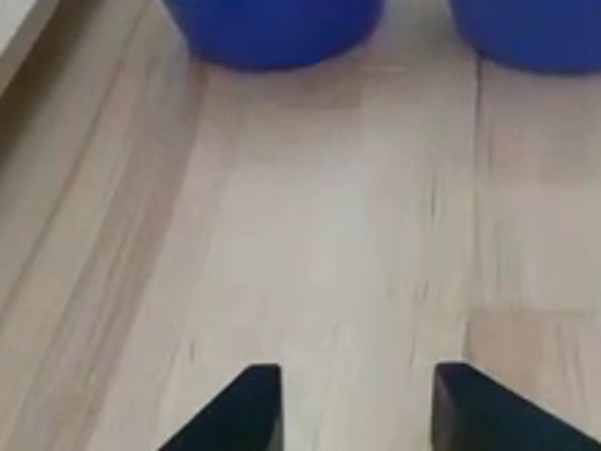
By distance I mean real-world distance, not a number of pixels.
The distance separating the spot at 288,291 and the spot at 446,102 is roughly 115 mm.
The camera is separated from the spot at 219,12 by 373 mm.
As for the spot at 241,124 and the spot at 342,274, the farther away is the spot at 241,124.
